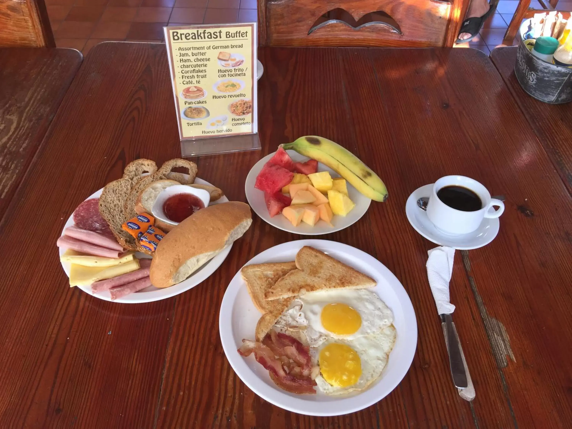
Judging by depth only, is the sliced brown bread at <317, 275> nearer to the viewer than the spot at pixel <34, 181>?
Yes.
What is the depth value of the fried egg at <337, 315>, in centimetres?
That's 73.5 centimetres.
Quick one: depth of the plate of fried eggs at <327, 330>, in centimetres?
Looks like 72.3 centimetres.
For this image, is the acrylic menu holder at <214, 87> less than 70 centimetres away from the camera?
No.
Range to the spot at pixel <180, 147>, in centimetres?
I'd estimate 95.7 centimetres.
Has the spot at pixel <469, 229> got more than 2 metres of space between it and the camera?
No.
